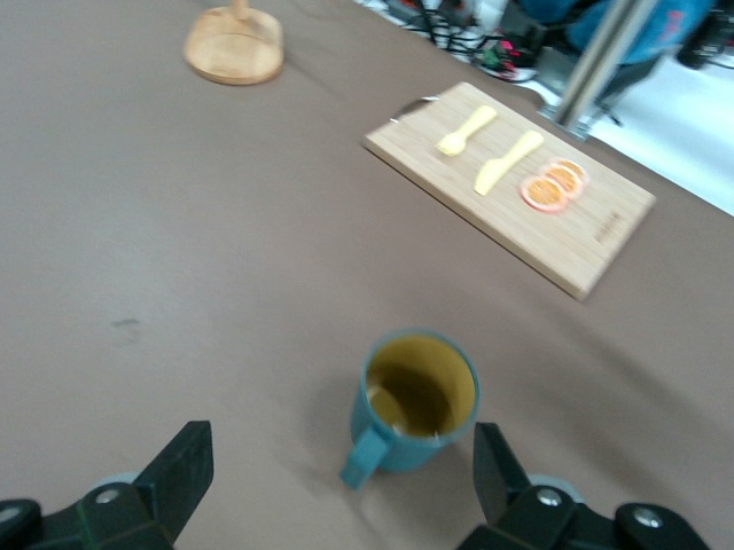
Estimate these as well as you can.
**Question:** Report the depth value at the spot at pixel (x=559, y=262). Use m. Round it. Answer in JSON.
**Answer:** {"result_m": 0.50}

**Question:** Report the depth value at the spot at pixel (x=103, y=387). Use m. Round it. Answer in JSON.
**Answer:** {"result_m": 0.36}

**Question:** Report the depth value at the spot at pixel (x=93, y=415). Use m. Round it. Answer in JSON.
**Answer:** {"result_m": 0.35}

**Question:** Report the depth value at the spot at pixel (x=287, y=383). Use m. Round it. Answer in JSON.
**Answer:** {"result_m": 0.39}

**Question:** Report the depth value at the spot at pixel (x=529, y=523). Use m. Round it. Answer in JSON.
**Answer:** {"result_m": 0.09}

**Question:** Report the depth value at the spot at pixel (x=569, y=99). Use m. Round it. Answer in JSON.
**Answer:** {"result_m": 0.67}

